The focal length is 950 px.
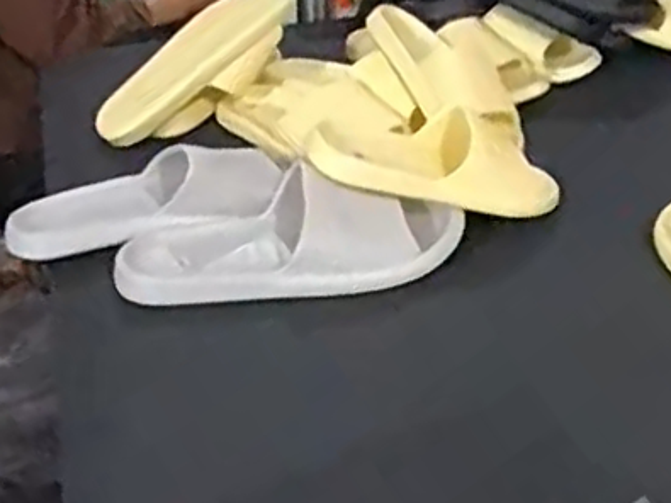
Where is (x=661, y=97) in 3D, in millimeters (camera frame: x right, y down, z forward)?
(383, -181, 1126)

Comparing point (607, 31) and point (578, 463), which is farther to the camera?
point (607, 31)

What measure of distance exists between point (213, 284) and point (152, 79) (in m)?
0.35

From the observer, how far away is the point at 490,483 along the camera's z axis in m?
0.80

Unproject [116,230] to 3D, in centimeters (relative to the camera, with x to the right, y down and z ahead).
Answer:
(-18.9, -1.8, 81.9)

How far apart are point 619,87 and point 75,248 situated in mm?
669

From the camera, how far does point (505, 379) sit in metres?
0.79

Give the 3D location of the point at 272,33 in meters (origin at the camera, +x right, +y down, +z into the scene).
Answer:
(-0.070, -0.242, 1.054)

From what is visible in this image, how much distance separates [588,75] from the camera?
3.740 feet

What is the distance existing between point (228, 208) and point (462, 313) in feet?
0.73

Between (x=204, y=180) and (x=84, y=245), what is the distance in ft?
0.39

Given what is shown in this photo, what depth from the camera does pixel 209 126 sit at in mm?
1088

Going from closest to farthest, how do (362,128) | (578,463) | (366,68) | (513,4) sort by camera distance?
(578,463)
(362,128)
(366,68)
(513,4)

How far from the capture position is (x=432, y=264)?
789 millimetres

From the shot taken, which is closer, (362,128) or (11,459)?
(362,128)

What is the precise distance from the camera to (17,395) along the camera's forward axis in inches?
40.44

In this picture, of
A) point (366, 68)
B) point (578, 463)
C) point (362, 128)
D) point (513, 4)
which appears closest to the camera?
point (578, 463)

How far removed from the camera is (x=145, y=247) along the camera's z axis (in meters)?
0.81

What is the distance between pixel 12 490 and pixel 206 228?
484mm

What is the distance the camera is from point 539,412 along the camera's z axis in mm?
787

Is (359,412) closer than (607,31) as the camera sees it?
Yes

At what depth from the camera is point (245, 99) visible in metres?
1.08

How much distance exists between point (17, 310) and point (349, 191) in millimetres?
523
